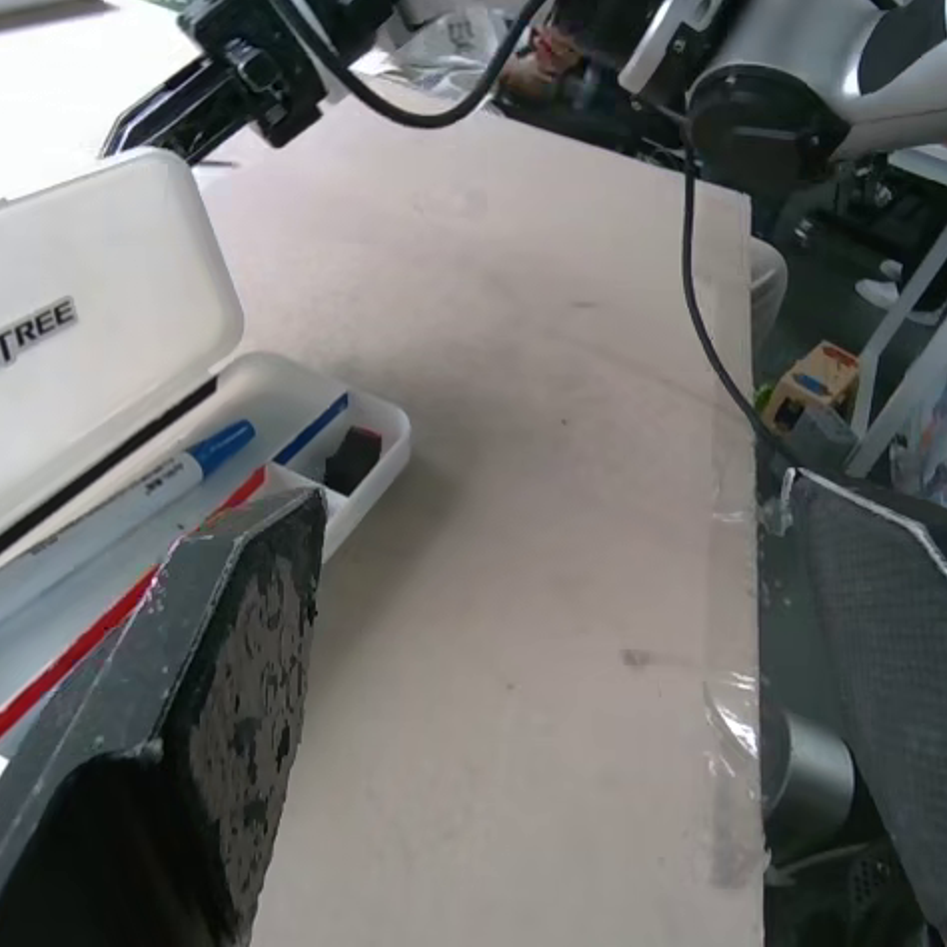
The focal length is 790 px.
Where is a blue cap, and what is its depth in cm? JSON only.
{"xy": [228, 442], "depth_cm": 29.8}
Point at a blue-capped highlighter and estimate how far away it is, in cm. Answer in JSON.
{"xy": [54, 558], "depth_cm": 24.3}
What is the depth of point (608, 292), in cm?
48.3
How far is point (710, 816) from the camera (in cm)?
23.5
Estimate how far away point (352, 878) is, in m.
0.200
